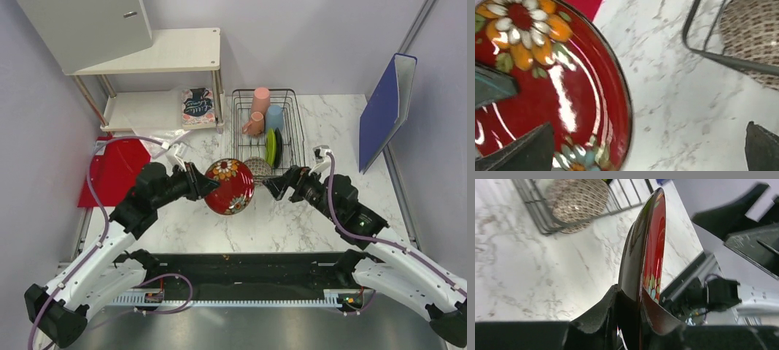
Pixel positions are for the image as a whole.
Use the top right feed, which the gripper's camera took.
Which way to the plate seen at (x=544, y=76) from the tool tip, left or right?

That's left.

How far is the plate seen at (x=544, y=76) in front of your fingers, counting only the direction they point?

I'd say 0.079 metres.

